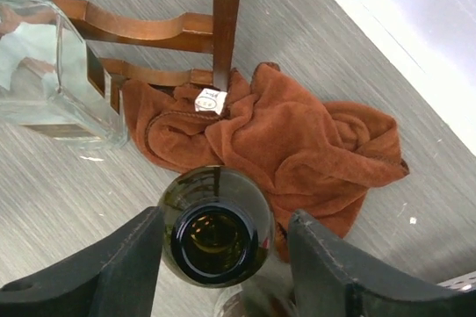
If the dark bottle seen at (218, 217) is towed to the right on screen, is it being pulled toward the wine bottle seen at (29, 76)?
no
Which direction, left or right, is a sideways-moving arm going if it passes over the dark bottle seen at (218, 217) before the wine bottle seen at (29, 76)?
left
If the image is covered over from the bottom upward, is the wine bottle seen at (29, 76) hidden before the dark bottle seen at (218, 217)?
no
